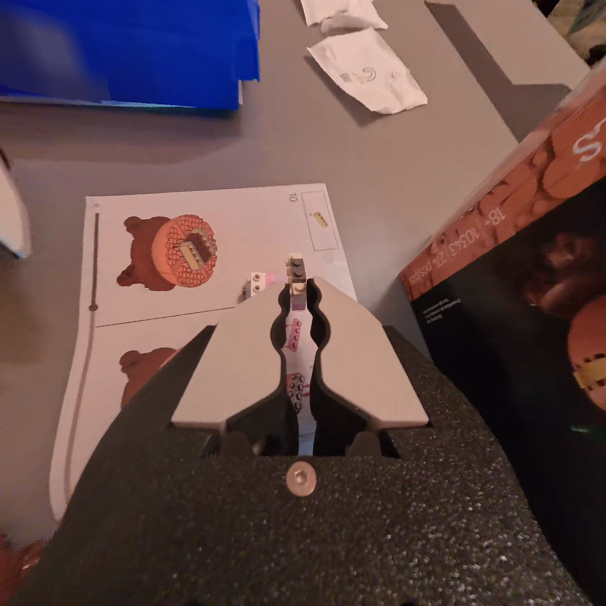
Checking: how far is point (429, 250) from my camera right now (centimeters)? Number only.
15.9
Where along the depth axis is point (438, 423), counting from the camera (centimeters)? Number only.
6.3
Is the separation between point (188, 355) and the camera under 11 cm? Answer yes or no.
yes
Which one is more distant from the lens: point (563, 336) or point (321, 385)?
point (563, 336)
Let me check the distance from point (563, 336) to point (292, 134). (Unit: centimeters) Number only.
23.8
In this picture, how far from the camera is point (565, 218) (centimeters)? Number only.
9.1
